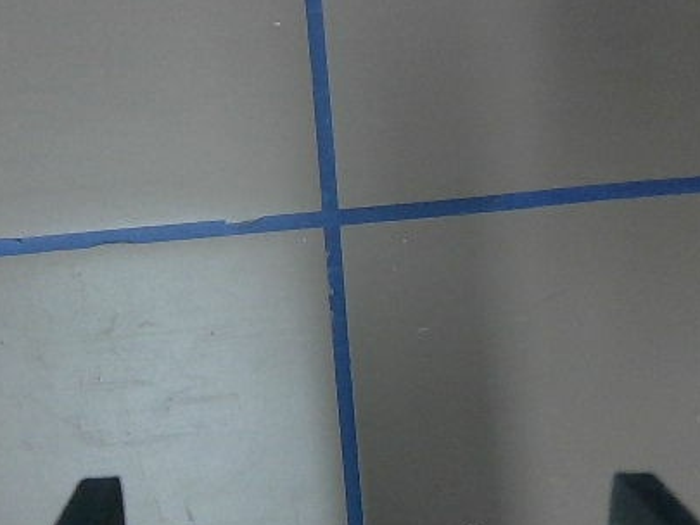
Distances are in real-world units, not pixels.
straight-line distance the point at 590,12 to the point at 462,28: 0.075 metres.
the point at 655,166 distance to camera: 0.497 metres.
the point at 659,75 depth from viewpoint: 0.492 metres.
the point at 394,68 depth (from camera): 0.480 metres.
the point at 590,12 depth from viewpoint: 0.485 metres.
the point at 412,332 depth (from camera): 0.498 metres.
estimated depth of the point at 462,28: 0.481 metres.
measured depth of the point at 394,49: 0.479 metres.
